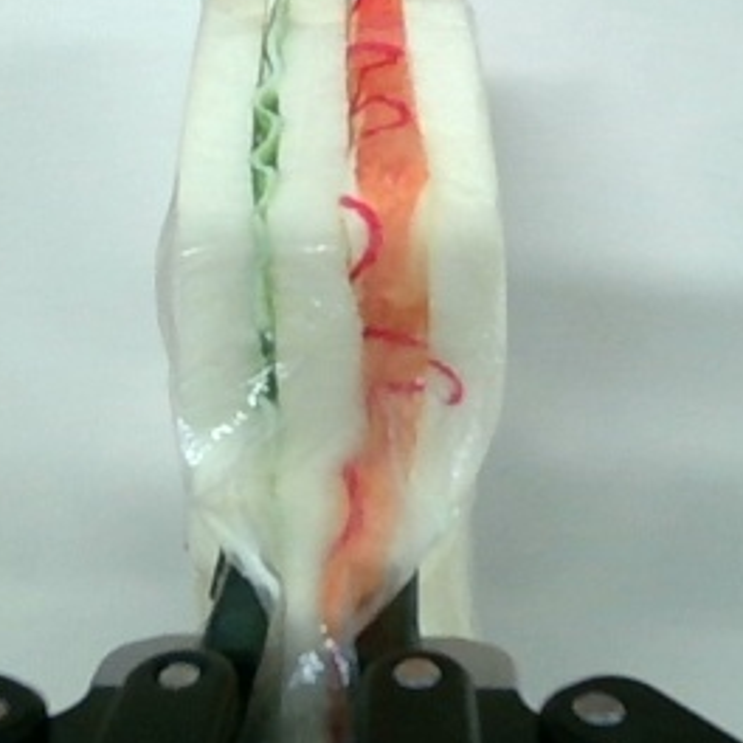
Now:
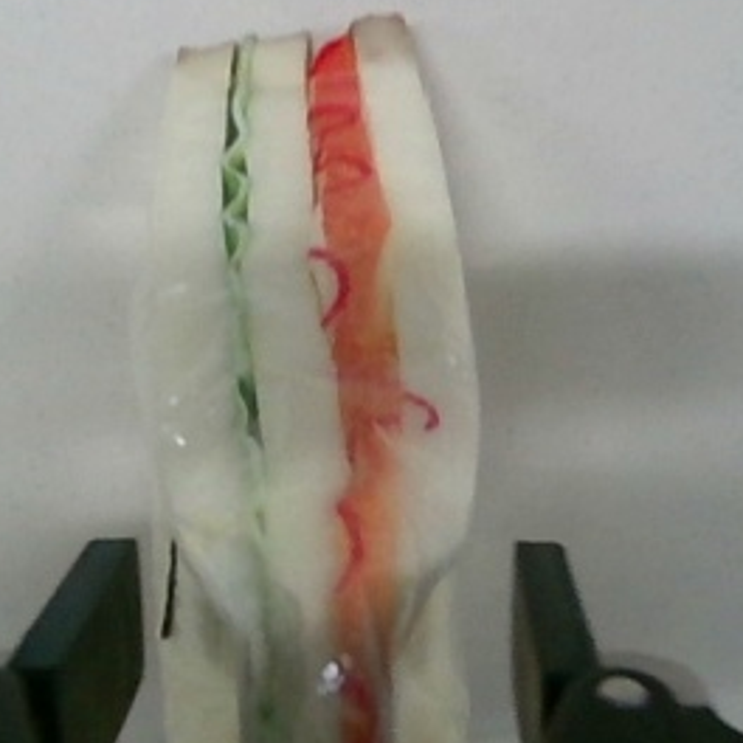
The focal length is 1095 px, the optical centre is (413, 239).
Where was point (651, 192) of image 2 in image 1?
out of view
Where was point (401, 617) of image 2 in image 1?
moved
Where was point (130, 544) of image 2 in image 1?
on the gripper
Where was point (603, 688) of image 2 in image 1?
on the gripper
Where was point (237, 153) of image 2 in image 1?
moved
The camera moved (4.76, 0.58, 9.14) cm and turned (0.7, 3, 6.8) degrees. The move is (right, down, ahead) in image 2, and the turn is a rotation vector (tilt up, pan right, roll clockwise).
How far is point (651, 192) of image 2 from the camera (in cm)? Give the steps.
Match in image 1: out of view, so can't triangulate
Estimated depth ~ 22.7 cm
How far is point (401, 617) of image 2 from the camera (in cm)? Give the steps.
Match in image 1: it moved, so can't triangulate
Estimated depth ~ 15.1 cm
